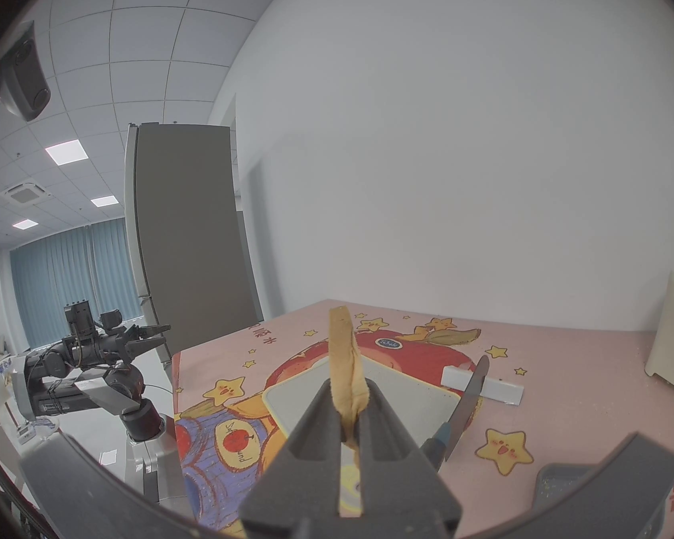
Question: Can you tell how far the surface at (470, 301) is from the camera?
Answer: 43.4 cm

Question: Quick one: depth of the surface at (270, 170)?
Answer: 103.5 cm

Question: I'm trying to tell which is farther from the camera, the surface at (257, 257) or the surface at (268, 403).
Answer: The surface at (257, 257)

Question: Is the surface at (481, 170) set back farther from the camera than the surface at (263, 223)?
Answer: No

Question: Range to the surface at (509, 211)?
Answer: 33.7 cm

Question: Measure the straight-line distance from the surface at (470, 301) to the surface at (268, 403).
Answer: 47.5 cm

